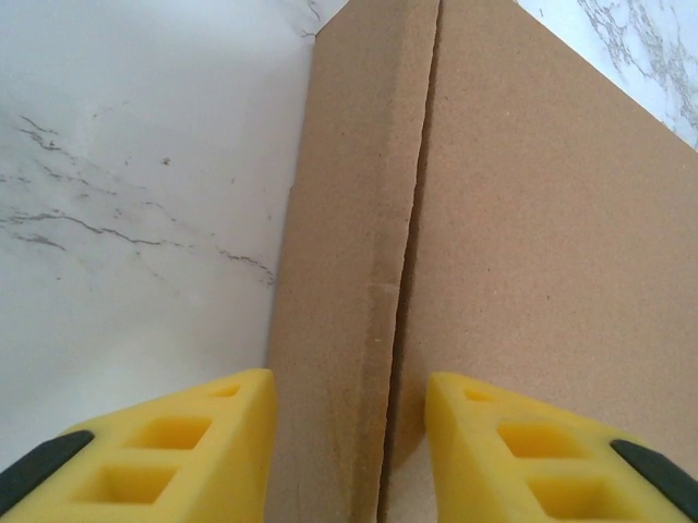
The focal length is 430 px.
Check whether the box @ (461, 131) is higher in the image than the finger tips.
Yes

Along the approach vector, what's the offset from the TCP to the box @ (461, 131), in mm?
~32 millimetres

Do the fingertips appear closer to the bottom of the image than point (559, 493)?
No

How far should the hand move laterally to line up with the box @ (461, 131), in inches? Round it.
Right 1 inch

